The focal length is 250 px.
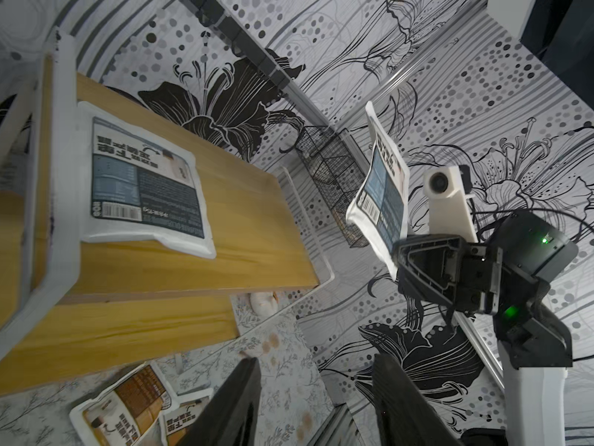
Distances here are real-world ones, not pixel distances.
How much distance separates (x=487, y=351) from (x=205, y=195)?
0.773m

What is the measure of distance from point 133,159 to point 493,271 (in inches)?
12.70

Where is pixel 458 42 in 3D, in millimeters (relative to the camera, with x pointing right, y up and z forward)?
(480, 501, 715)

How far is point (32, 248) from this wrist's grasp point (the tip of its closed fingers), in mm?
156

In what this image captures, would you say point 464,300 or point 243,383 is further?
point 464,300

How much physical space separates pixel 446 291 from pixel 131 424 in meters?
0.461

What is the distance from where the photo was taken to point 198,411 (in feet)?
1.541

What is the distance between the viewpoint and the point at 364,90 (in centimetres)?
79.8

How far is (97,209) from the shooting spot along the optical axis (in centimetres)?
16.5

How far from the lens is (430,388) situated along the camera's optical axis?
0.698 meters

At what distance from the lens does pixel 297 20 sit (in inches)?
20.54

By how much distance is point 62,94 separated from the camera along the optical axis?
0.174 metres

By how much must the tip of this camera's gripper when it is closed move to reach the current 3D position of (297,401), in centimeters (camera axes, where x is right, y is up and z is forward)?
(-0.2, -39.6, 57.4)

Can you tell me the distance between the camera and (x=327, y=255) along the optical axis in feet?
2.881

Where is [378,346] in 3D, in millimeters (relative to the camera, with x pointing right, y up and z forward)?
(258, -366, 776)

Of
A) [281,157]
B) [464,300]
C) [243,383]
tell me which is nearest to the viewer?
[243,383]

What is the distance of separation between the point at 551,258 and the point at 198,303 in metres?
0.464

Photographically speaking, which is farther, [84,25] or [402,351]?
[402,351]

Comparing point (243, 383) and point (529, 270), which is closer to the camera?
point (243, 383)

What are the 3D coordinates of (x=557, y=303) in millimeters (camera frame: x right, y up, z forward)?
(624, -179, 557)

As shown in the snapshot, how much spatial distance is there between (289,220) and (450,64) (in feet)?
2.360

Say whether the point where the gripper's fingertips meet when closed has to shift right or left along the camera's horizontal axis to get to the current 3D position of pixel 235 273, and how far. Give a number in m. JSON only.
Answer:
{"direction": "left", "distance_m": 0.065}

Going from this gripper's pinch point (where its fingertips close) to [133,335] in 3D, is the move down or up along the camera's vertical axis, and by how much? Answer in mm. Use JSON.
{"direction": "down", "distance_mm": 76}

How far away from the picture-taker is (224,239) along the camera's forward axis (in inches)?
10.10

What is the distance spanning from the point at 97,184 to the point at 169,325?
242 mm

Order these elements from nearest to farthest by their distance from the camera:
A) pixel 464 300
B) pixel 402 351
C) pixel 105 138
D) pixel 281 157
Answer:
pixel 105 138 → pixel 464 300 → pixel 402 351 → pixel 281 157

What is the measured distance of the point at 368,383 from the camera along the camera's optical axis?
783 mm
